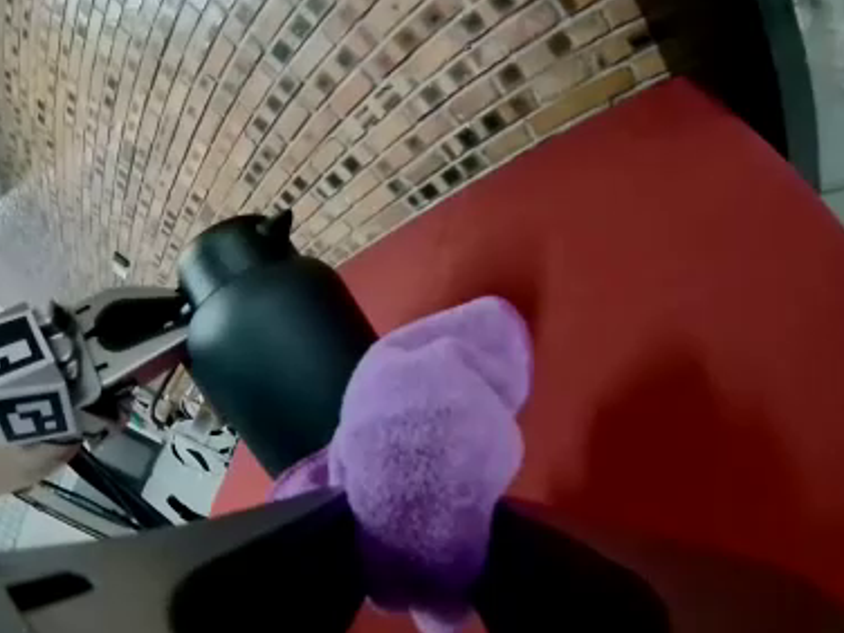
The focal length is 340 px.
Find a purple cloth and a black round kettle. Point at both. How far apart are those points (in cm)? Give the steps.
Purple cloth: pixel (423, 452), depth ≈ 8.4 cm
Black round kettle: pixel (279, 333), depth ≈ 22.7 cm
Gap in the image plane ≈ 10.3 cm
Depth gap = 22.7 - 8.4 = 14.3 cm
Total distance = √(gap in the image plane² + depth gap²) = √(10.3² + 14.3²) = 17.6 cm
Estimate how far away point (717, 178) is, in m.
0.218
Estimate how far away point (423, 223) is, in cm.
58.5
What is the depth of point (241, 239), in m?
0.244
